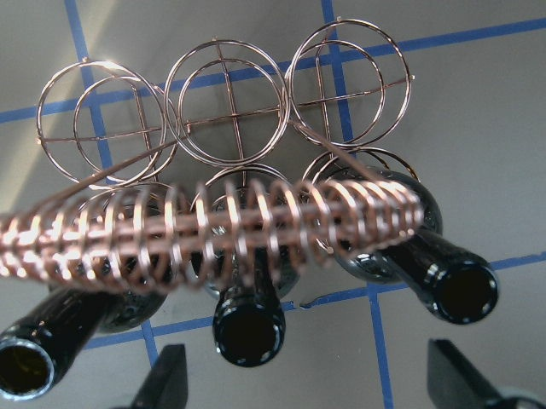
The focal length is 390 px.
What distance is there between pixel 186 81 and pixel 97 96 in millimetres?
86

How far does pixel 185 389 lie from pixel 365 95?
31.9 cm

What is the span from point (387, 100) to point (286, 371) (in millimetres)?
298

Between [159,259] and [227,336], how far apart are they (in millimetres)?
71

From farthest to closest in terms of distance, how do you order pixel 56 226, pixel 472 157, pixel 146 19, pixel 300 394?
pixel 300 394 → pixel 472 157 → pixel 146 19 → pixel 56 226

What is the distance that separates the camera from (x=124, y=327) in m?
0.235

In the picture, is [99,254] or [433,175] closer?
[99,254]

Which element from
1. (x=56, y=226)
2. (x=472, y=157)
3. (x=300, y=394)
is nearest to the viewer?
(x=56, y=226)

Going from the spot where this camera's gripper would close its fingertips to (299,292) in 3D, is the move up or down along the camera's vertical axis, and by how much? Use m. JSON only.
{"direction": "down", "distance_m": 0.034}

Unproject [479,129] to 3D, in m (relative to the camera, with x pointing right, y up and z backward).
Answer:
(0.202, 0.073, -0.395)

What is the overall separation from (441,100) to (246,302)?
32.7 cm

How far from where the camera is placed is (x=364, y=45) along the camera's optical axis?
37.8cm

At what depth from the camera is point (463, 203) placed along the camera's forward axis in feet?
1.327

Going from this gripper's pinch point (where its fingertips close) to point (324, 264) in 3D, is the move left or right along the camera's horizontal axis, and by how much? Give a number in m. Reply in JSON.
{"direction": "right", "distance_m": 0.037}

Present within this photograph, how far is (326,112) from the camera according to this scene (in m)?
0.384

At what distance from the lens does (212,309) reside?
40.6cm

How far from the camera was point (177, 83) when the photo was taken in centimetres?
37.4

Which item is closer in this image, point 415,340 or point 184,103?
point 184,103

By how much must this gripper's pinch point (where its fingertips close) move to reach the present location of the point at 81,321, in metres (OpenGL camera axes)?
(-0.095, 0.009, -0.009)

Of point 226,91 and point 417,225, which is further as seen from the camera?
point 226,91

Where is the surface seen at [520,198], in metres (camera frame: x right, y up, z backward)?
(0.251, 0.004, -0.406)

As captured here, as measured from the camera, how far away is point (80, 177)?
0.382 m

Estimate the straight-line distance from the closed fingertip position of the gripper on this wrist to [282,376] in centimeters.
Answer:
28.9

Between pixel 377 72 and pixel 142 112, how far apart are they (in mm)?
229

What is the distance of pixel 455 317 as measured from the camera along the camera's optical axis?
154 millimetres

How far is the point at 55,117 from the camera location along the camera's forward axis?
1.222ft

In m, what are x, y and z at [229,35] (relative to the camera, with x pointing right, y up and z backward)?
(-0.046, 0.157, -0.371)
